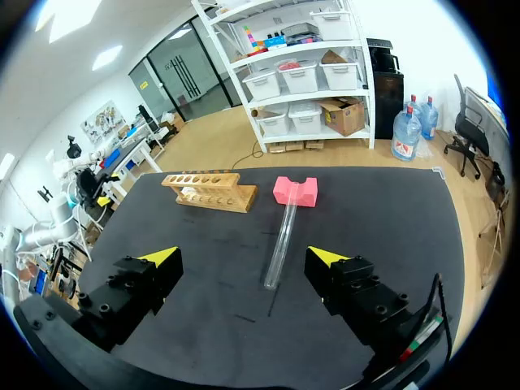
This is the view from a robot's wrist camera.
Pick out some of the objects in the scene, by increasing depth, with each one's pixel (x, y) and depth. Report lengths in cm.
1. pink foam block: [306, 192]; 29.8 cm
2. wooden test tube rack: [215, 191]; 41.0 cm
3. white plastic storage bin: [340, 76]; 93.7 cm
4. white plastic storage bin: [301, 80]; 109.3 cm
5. white metal shelf: [323, 92]; 110.1 cm
6. brown cardboard box: [344, 114]; 114.8 cm
7. white plastic storage bin: [263, 84]; 124.3 cm
8. white plastic storage bin: [305, 115]; 133.9 cm
9. white metal shelf: [326, 133]; 140.1 cm
10. white plastic storage bin: [279, 125]; 154.5 cm
11. brown cardboard box: [310, 144]; 157.1 cm
12. brown cardboard box: [290, 145]; 167.9 cm
13. brown cardboard box: [276, 147]; 175.3 cm

